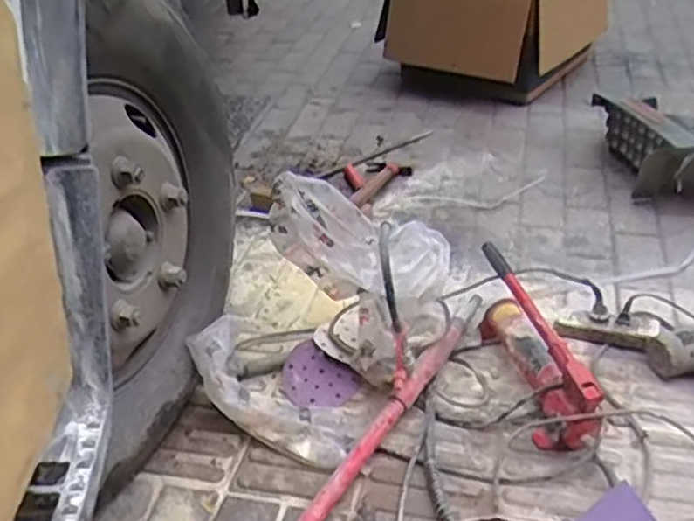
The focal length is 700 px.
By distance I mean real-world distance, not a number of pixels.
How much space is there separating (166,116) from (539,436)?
747 millimetres

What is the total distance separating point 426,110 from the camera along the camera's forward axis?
2.178m

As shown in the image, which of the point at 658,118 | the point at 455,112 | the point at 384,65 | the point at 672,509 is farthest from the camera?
the point at 384,65

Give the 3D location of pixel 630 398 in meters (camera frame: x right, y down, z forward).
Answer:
(0.468, 0.227, 1.152)

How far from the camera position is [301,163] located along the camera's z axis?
194.4 centimetres

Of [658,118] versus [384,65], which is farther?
[384,65]

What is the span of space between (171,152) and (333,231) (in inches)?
11.05

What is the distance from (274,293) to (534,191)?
668 millimetres

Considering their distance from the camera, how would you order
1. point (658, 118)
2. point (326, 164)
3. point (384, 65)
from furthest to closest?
point (384, 65)
point (326, 164)
point (658, 118)

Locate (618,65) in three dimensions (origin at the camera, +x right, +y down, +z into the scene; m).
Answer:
(0.868, -0.621, 2.232)

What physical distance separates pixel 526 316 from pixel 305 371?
0.394m

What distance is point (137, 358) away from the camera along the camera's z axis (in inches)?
41.22

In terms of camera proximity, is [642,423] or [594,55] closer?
[642,423]

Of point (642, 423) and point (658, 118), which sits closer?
point (642, 423)

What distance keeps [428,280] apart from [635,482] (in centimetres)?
43.6

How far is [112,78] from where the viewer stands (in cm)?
94.4

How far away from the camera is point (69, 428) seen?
0.600 m

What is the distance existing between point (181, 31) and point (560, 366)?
2.530ft

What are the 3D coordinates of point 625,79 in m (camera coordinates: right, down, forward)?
(0.875, -0.566, 2.195)

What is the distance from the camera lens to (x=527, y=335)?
1.166 meters

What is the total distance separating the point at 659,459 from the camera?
1.045 metres

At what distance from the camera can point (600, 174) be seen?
1.718 m

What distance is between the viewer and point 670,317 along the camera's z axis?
1227 millimetres
